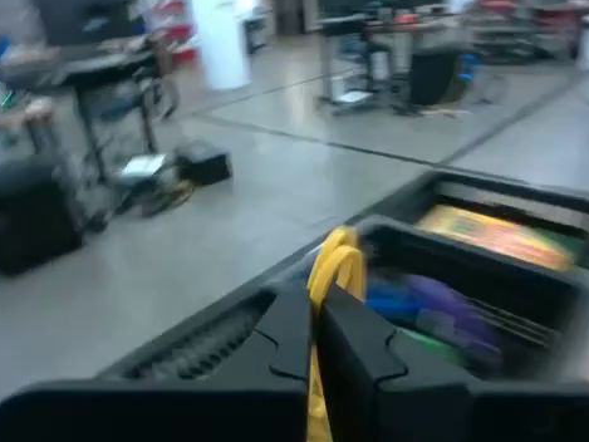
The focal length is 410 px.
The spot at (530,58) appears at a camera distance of 16 feet.
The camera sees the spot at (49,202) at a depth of 7 feet.
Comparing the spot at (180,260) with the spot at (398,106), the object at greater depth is the spot at (398,106).
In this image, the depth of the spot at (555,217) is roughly 1 foot.
